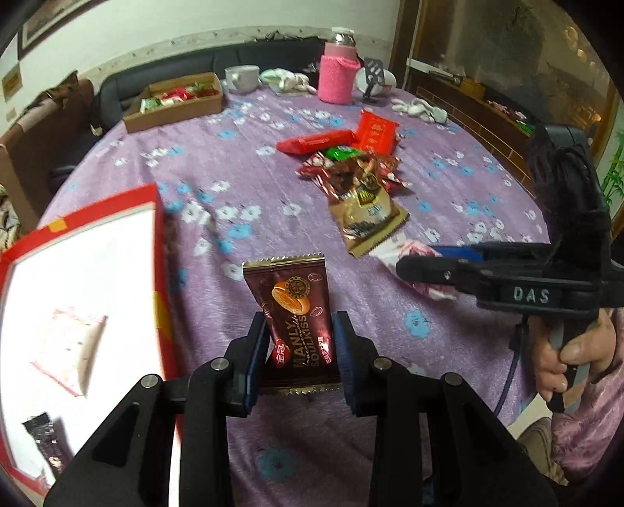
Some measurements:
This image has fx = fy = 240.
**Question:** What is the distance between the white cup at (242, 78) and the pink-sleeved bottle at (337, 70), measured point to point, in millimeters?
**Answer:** 219 millimeters

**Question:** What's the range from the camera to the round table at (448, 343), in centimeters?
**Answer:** 14.9 centimeters

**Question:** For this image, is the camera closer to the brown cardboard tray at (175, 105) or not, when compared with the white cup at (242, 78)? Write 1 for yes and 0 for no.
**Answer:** 1

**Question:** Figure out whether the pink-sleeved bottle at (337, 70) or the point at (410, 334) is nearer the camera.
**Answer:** The point at (410, 334)

